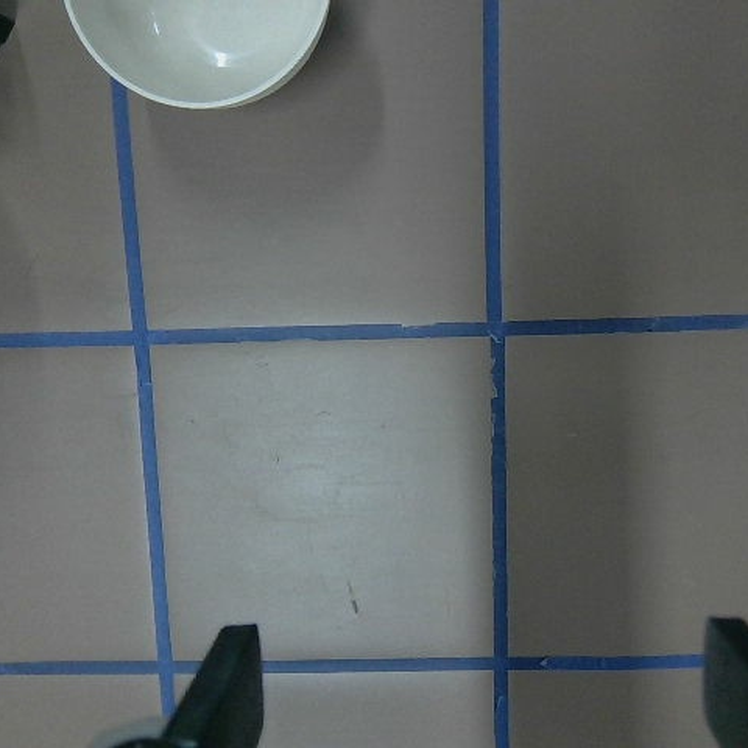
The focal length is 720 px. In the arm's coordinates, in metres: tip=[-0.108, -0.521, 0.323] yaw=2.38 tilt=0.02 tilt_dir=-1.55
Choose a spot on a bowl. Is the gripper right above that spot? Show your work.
Bowl: pixel (184, 53)
Going straight down, the gripper lands at: (452, 414)
Offset right in the picture ≈ -0.167 m
Offset up in the picture ≈ 0.237 m
Picture right, in the arm's axes = (cos(yaw), sin(yaw)) = (cos(2.38), sin(2.38)) = (-0.724, 0.690)
Picture up, in the arm's axes = (-sin(yaw), cos(yaw)) = (-0.690, -0.724)
Move = offset right × picture right + offset up × picture up = -0.167 × (-0.724, 0.690) + 0.237 × (-0.690, -0.724) = (-0.043, -0.287) m
New position = tip + move = (-0.108, -0.521) + (-0.043, -0.287) = (-0.151, -0.808) m
Length of the move = √((-0.043)² + (-0.287)²) = 0.290 m
Lined up (within 0.02 m)? 0.290 ≥ 0.02, so no
